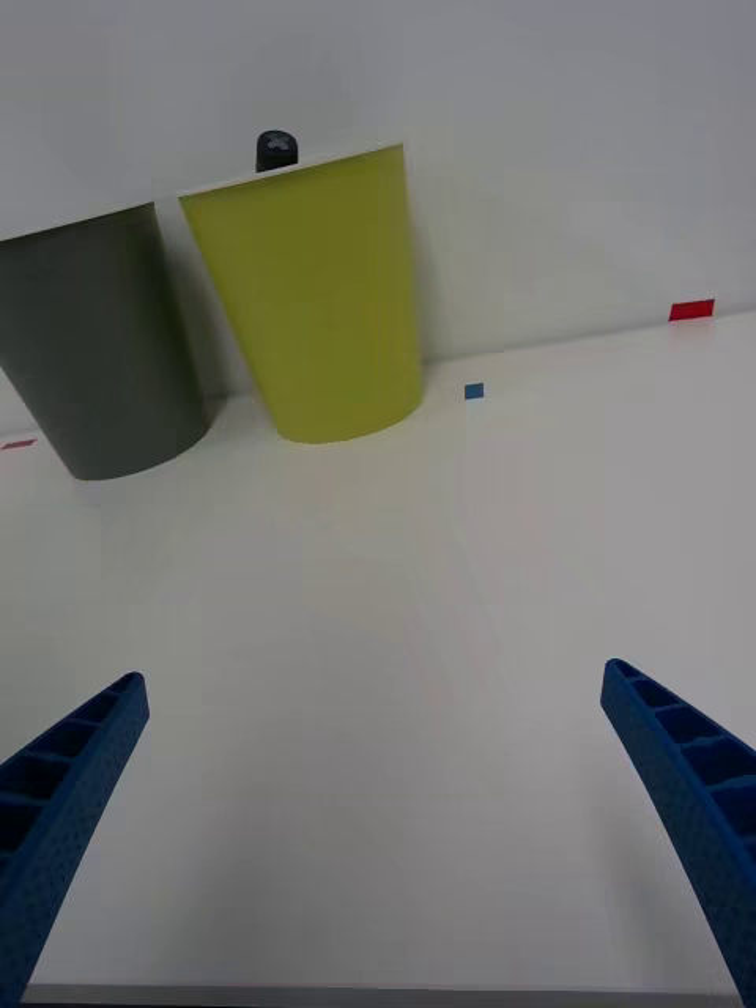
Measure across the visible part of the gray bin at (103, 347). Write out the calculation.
Physical size ≈ 23.1 cm
Edge pixels: (61, 227), (128, 474)
Size in the image = √((128 - 61)² + (474 - 227)²) = 256 px
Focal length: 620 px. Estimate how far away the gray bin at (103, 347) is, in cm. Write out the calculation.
Distance = focal length · physical size / size in the image = 620 · 23.1 / 256 = 55.9 cm
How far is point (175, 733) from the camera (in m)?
0.314
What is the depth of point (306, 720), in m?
0.304
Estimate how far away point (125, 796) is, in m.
0.287
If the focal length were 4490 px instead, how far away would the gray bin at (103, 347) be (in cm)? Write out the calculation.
Distance = focal length · physical size / size in the image = 4490 · 23.1 / 256 = 405.2 cm
